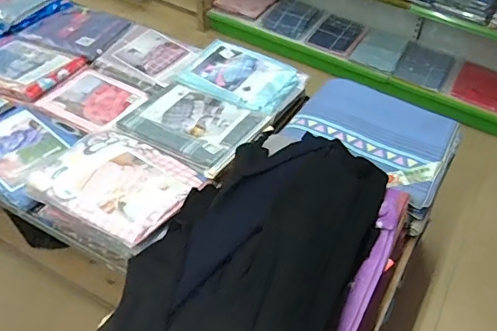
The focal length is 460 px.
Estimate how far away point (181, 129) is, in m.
1.481
